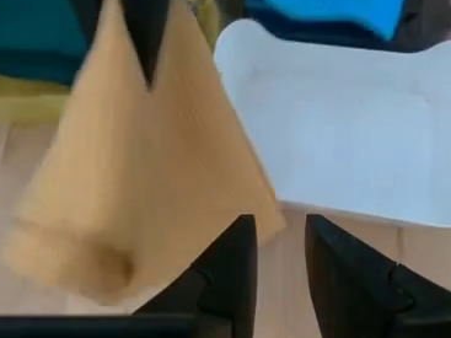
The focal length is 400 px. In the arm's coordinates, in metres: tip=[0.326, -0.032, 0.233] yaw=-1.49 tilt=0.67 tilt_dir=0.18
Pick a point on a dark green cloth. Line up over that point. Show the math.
Dark green cloth: pixel (27, 17)
Spot straight below the gripper: (273, 267)
Gap right in the picture ≈ -0.202 m
Gap up in the picture ≈ 0.201 m
Picture right, in the arm's axes = (cos(yaw), sin(yaw)) = (cos(-1.49), sin(-1.49)) = (0.081, -0.997)
Picture up, in the arm's axes = (-sin(yaw), cos(yaw)) = (0.997, 0.081)
Move = gap right · picture right + gap up · picture up = -0.202 · (0.081, -0.997) + 0.201 · (0.997, 0.081) = (0.184, 0.218) m
Goal = tip + move = (0.326, -0.032) + (0.184, 0.218) = (0.510, 0.186) m
Distance to move = √(0.184² + 0.218²) = 0.285 m
Lined up before the move (within 0.02 m)? 0.285 ≥ 0.02, so no
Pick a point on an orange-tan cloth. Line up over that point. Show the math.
Orange-tan cloth: pixel (138, 154)
Spot straight below the gripper: (273, 267)
Gap right in the picture ≈ -0.049 m
Gap up in the picture ≈ 0.030 m
Picture right, in the arm's axes = (cos(yaw), sin(yaw)) = (cos(-1.49), sin(-1.49)) = (0.081, -0.997)
Picture up, in the arm's axes = (-sin(yaw), cos(yaw)) = (0.997, 0.081)
Move = gap right · picture right + gap up · picture up = -0.049 · (0.081, -0.997) + 0.030 · (0.997, 0.081) = (0.026, 0.051) m
Goal = tip + move = (0.326, -0.032) + (0.026, 0.051) = (0.352, 0.019) m
Distance to move = √(0.026² + 0.051²) = 0.057 m
Lined up before the move (within 0.02 m)? 0.057 ≥ 0.02, so no
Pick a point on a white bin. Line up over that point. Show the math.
White bin: pixel (359, 143)
Spot straight below the gripper: (273, 267)
Gap right in the picture ≈ 0.078 m
Gap up in the picture ≈ 0.106 m
Picture right, in the arm's axes = (cos(yaw), sin(yaw)) = (cos(-1.49), sin(-1.49)) = (0.081, -0.997)
Picture up, in the arm's axes = (-sin(yaw), cos(yaw)) = (0.997, 0.081)
Move = gap right · picture right + gap up · picture up = 0.078 · (0.081, -0.997) + 0.106 · (0.997, 0.081) = (0.112, -0.069) m
Goal = tip + move = (0.326, -0.032) + (0.112, -0.069) = (0.438, -0.101) m
Distance to move = √(0.112² + (-0.069)²) = 0.132 m
Lined up before the move (within 0.02 m)? 0.132 ≥ 0.02, so no
